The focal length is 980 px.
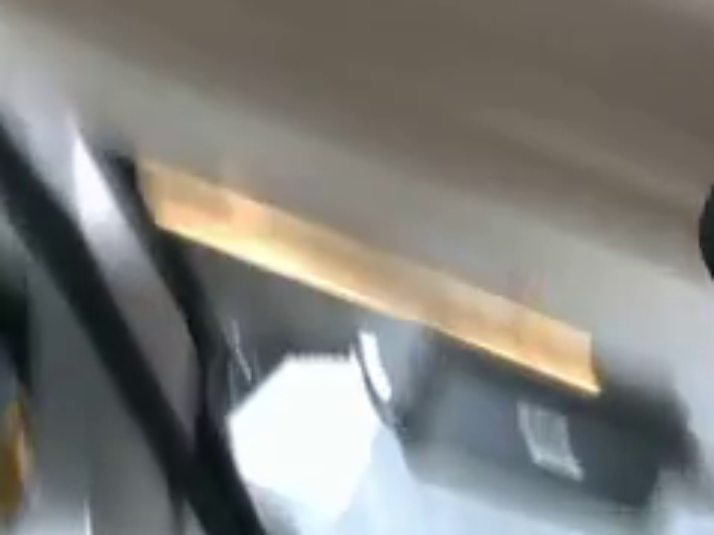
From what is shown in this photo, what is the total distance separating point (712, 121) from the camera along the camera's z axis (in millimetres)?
373

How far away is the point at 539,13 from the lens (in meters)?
0.356

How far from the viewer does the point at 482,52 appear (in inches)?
14.01

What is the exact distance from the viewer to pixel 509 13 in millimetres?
354

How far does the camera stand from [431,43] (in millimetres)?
351

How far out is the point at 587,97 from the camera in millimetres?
366
